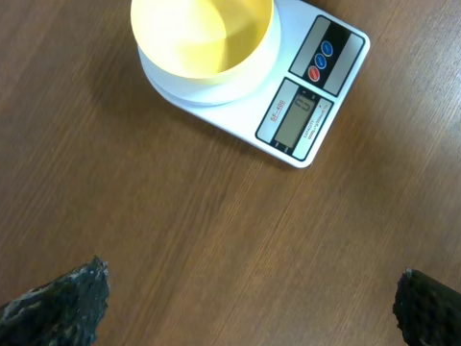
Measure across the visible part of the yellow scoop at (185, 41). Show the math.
True span ≈ 10.7 cm
Opposite edges: (136, 41), (262, 41)
Apparent span = 262 - 136 = 126 px
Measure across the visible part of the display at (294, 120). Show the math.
True span ≈ 5.1 cm
Opposite edges: (283, 143), (306, 98)
Apparent span = √((306 - 283)² + (143 - 98)²) = 51 px
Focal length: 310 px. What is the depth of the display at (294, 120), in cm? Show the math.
Depth = focal length · true span / apparent span = 310 · 5.1 / 51 = 31.0 cm
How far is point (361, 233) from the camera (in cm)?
31.2
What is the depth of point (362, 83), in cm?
32.5
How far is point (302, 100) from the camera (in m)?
0.309
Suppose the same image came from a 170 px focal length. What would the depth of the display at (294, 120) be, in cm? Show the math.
Depth = focal length · true span / apparent span = 170 · 5.1 / 51 = 17.0 cm
